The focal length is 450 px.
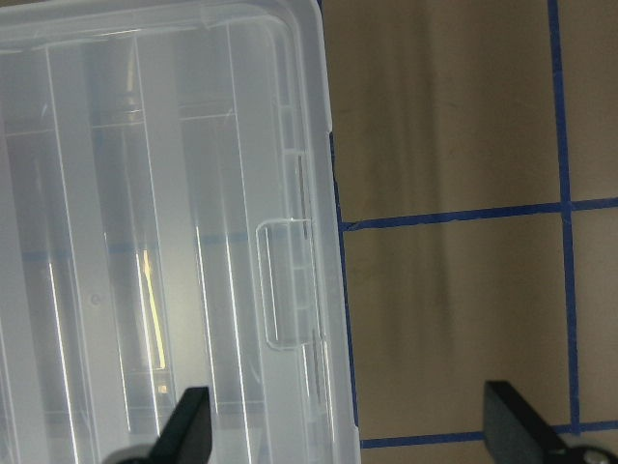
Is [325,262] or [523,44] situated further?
[523,44]

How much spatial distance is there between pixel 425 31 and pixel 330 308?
1.028ft

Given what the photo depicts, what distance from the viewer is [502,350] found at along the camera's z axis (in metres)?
0.477

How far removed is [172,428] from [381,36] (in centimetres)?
43.4

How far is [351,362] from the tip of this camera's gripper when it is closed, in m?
0.336

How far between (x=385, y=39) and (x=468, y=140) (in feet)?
0.438

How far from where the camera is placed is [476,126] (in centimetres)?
46.0

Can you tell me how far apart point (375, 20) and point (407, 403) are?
0.403 metres

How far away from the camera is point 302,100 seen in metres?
0.291

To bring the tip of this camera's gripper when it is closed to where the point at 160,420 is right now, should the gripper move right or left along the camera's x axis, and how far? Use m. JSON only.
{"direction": "left", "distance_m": 0.161}

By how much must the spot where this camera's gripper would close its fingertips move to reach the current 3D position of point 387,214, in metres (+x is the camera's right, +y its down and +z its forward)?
(0.068, -0.076, 0.310)

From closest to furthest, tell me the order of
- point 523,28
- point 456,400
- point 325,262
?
point 325,262, point 523,28, point 456,400

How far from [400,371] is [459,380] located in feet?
0.208

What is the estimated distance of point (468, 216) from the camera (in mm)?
467

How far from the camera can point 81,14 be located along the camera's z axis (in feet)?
1.015

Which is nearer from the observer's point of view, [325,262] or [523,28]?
[325,262]

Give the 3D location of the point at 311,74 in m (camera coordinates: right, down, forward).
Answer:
(0.000, -0.100, 0.286)

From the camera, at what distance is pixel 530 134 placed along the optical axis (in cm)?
45.8

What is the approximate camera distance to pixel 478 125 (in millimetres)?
460

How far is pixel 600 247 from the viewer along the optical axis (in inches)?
18.28

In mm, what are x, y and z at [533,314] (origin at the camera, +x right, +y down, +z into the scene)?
(234, 87, 473)

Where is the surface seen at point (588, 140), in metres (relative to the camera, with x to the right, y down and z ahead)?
(0.283, -0.093, 0.456)

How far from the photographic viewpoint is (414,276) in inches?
18.68

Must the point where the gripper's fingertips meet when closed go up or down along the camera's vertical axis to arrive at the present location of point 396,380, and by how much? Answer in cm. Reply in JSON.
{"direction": "down", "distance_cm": 10.2}

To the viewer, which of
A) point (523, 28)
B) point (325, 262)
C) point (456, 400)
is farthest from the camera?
point (456, 400)

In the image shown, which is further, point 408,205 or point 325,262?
point 408,205

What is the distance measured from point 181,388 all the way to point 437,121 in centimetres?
37.4
